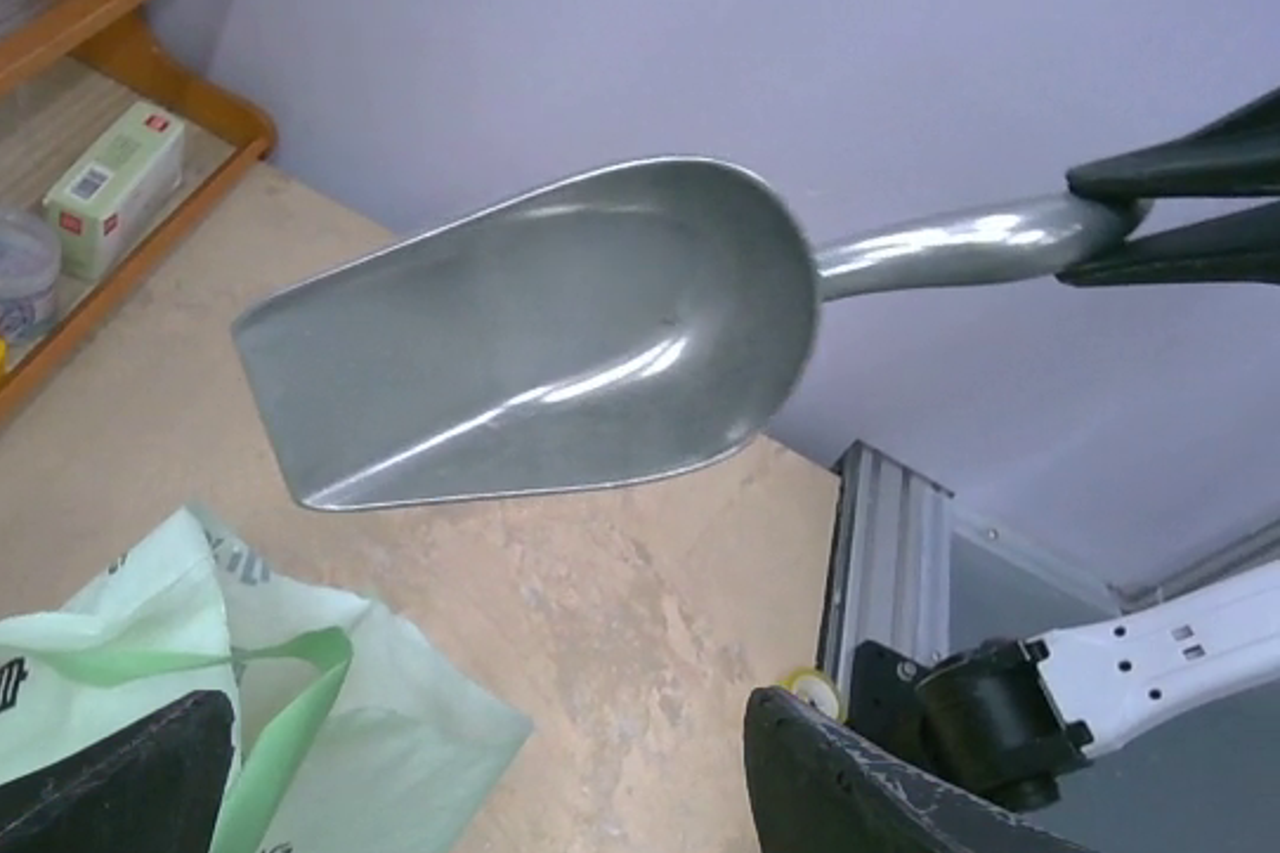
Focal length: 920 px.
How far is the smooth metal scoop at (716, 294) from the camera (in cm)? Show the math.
True span ≈ 18.3 cm
Edges: (272, 443), (971, 210)
Span in the image = √((971 - 272)² + (443 - 210)²) = 737 px
Distance = focal length · true span / span in the image = 920 · 18.3 / 737 = 22.8 cm
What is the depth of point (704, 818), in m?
0.547
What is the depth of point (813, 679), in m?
0.607
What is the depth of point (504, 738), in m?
0.305
